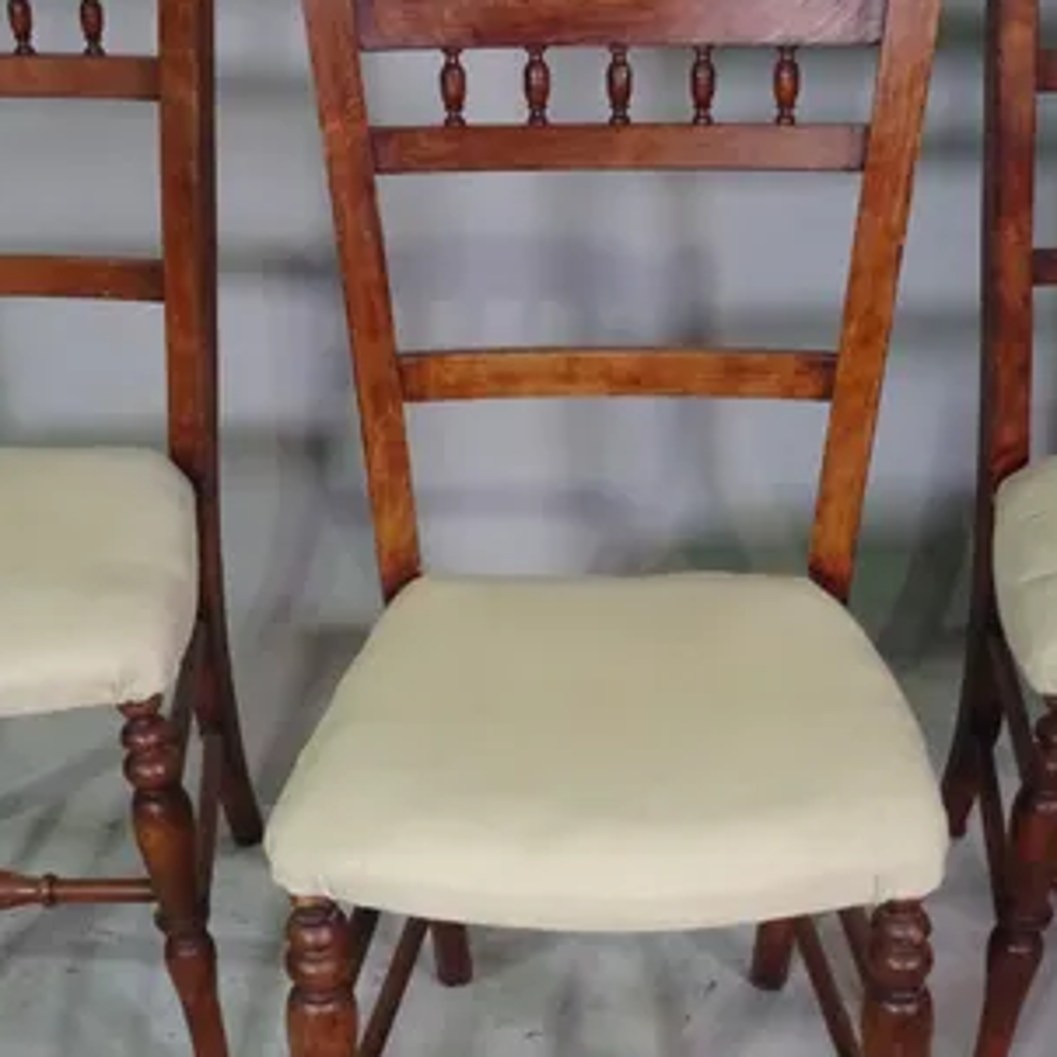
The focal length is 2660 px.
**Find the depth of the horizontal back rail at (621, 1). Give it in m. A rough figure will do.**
Roughly 1.7 m.

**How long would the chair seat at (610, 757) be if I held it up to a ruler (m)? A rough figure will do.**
Roughly 0.4 m.

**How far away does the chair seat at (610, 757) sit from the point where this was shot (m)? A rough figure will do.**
Roughly 1.6 m.

